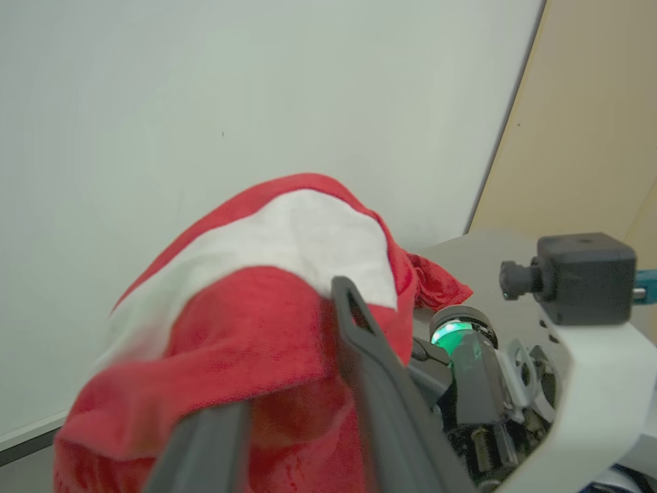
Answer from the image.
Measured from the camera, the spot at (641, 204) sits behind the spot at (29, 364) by 76 cm.
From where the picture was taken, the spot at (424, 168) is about 127 cm away.
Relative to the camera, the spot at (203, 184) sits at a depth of 65 cm.
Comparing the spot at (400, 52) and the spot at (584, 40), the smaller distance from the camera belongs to the spot at (400, 52).
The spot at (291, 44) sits 69 cm from the camera.
